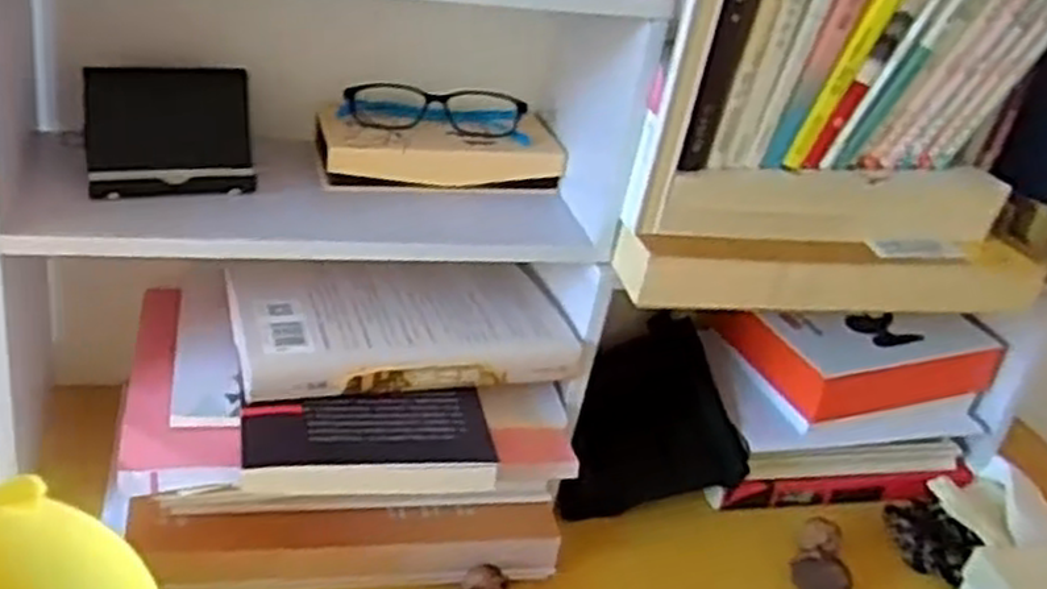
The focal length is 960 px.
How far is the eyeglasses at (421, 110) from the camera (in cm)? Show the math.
Edges: (340, 101), (526, 118)
True span ~ 13.1 cm
Apparent span = sqrt((526 - 340)**2 + (118 - 101)**2) = 187 px
Depth = focal length * true span / apparent span = 960 * 13.1 / 187 = 67.3 cm
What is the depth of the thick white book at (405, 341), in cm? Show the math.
Edges: (233, 337), (563, 314)
True span ~ 22.2 cm
Apparent span = sqrt((563 - 233)**2 + (337 - 314)**2) = 331 px
Depth = focal length * true span / apparent span = 960 * 22.2 / 331 = 64.4 cm
